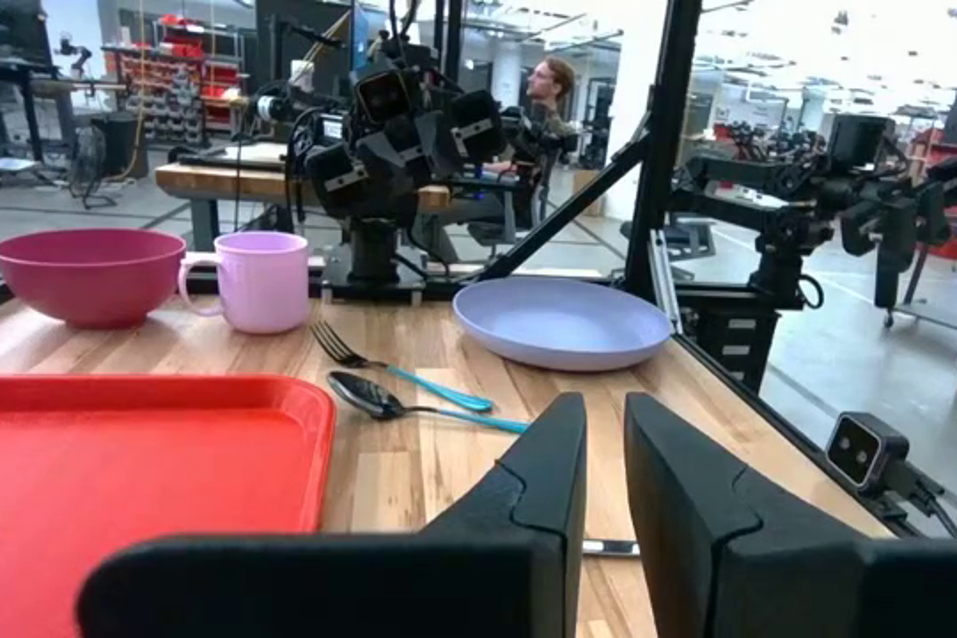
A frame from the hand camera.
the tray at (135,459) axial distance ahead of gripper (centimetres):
22
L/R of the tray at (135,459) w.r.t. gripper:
left
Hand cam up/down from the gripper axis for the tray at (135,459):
down
